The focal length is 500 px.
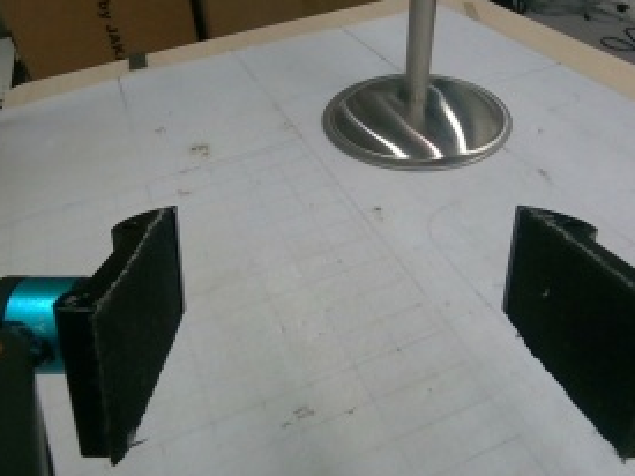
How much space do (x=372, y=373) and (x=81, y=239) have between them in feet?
0.685

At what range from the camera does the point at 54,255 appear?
0.314 metres

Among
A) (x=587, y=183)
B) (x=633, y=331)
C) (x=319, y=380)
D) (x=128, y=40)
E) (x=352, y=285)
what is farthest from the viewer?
(x=128, y=40)

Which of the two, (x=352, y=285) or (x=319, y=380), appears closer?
(x=319, y=380)

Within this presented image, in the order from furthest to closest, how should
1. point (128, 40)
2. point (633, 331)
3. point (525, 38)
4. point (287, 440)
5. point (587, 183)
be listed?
point (128, 40), point (525, 38), point (587, 183), point (287, 440), point (633, 331)

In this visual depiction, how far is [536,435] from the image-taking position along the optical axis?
8.58 inches

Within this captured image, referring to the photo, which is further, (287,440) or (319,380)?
(319,380)

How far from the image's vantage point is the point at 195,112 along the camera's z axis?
441 mm

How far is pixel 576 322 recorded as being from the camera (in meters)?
0.084

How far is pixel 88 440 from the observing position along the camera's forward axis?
72 mm

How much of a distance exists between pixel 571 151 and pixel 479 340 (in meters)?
0.188

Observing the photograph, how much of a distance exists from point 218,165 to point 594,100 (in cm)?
30.9

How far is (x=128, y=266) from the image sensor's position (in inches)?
3.12

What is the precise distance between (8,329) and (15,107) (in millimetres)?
501

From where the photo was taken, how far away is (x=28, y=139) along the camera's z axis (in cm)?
42.5

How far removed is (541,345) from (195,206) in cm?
28.0

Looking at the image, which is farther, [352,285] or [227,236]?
[227,236]

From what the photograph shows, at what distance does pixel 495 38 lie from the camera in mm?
516

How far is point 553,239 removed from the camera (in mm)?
92

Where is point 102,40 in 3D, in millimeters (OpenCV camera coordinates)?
(-755, -694, 1698)

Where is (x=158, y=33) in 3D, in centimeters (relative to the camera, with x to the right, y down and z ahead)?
(-58.2, -74.5, 177.3)

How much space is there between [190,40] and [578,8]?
1.792 m

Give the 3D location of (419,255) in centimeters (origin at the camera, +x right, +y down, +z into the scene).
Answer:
(5.9, 1.0, 29.7)
